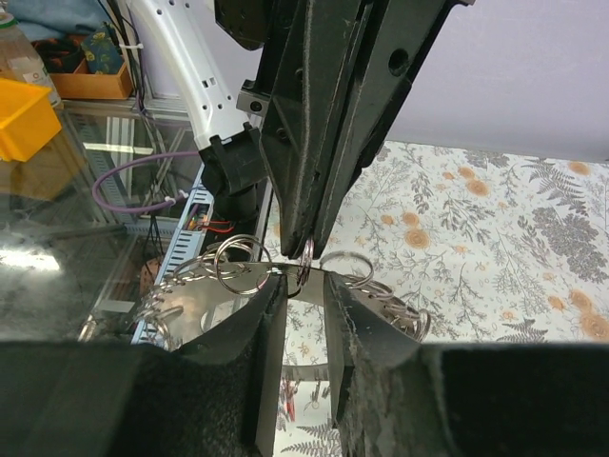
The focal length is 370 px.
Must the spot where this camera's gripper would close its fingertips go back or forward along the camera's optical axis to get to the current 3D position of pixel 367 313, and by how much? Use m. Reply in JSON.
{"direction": "back", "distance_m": 0.049}

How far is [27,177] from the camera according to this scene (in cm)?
60.6

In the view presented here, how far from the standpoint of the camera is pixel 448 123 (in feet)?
2.533

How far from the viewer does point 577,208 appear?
0.646m

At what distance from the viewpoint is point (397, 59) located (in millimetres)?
143

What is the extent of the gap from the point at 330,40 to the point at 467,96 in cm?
69.2

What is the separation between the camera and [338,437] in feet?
0.225

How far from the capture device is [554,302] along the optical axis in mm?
519

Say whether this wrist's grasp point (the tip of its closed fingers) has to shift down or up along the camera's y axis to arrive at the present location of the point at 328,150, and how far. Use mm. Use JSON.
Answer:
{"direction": "up", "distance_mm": 49}

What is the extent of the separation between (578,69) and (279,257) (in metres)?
0.638

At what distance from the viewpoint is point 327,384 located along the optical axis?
0.429 meters

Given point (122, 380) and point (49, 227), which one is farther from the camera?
point (49, 227)

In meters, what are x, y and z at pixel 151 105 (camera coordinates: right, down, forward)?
(-0.320, -0.262, 0.759)

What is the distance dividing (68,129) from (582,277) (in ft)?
2.985

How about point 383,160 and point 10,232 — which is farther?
point 383,160

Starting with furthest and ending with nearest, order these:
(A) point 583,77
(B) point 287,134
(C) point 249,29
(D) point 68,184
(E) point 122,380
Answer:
(A) point 583,77, (D) point 68,184, (C) point 249,29, (B) point 287,134, (E) point 122,380

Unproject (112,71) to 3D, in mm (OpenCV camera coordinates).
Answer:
(-406, -334, 766)

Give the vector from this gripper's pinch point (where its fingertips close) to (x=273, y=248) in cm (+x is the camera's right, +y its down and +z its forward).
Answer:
(-5.0, 0.4, 39.9)

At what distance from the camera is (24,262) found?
50.4 cm

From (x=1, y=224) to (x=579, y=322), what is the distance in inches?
32.81

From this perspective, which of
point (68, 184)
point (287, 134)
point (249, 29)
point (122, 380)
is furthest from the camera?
point (68, 184)

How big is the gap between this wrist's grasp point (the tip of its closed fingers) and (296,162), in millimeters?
51

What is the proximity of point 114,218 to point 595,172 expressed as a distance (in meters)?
0.871

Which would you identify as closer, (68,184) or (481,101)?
(68,184)

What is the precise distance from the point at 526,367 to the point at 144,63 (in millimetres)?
847

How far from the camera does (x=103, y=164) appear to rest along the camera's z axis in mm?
641

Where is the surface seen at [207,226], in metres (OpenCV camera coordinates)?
(-0.149, -0.010, 0.556)
